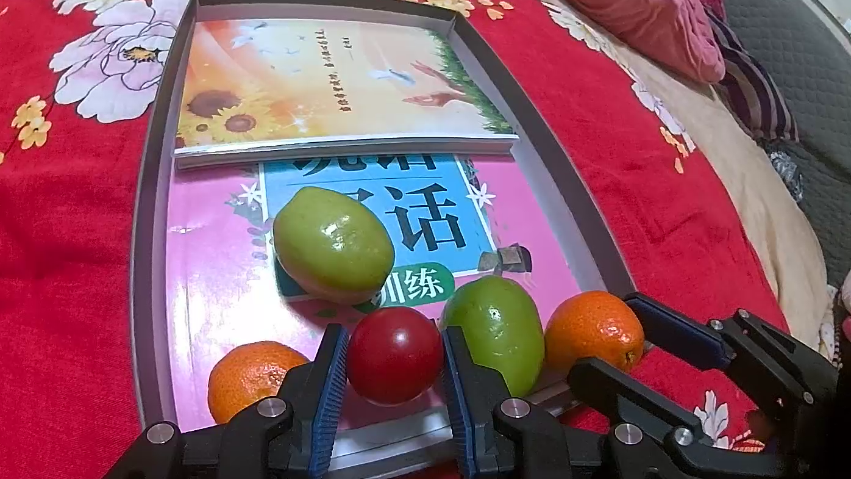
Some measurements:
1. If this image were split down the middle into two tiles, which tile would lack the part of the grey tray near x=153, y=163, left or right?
Right
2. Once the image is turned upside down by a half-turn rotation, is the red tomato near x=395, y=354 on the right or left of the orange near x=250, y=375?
Left
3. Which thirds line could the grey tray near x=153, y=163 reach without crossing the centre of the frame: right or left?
Left
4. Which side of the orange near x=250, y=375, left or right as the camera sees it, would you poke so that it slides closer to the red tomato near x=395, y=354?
Left
